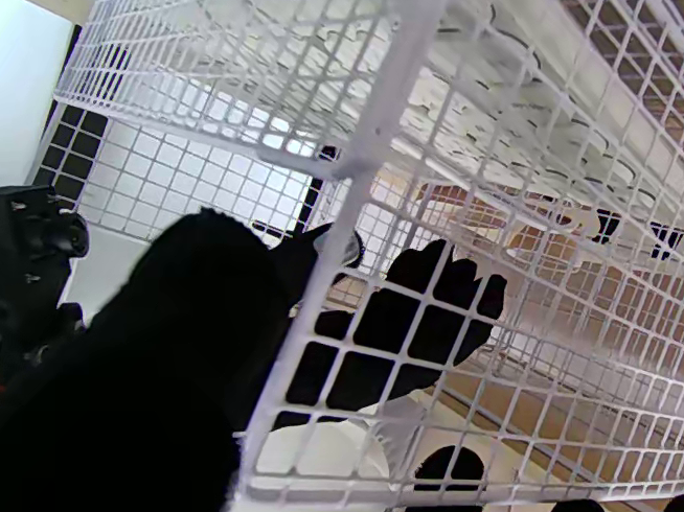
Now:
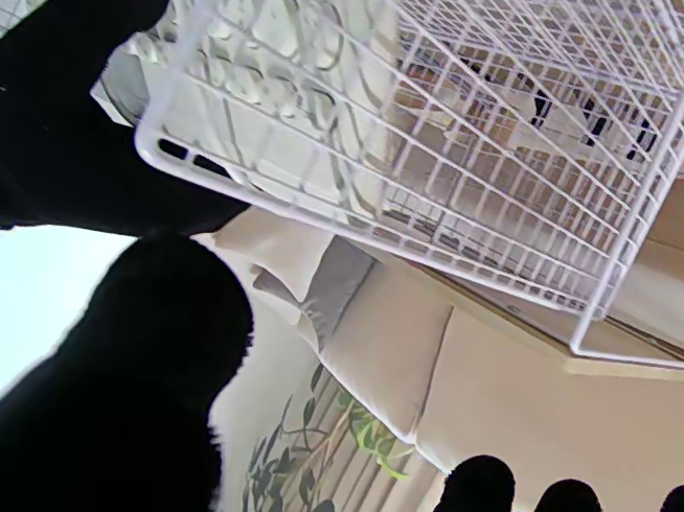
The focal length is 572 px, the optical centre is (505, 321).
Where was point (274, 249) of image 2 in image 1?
hidden
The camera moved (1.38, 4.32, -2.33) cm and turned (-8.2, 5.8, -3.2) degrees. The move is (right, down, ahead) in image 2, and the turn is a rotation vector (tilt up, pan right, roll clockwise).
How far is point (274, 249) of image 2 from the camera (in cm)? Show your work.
Match in image 1: hidden, so can't triangulate
Depth by eye: about 69.8 cm
